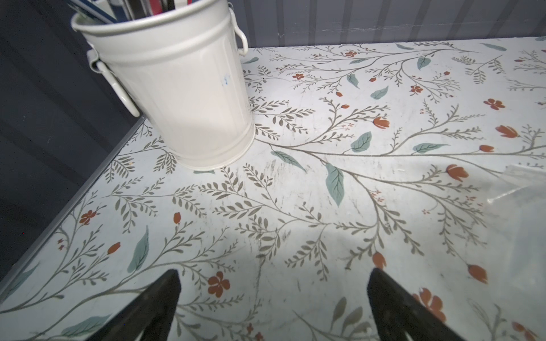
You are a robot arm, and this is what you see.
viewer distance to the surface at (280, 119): 8.6in
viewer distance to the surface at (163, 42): 4.1in
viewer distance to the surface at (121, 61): 4.4in
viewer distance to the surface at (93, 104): 10.5in
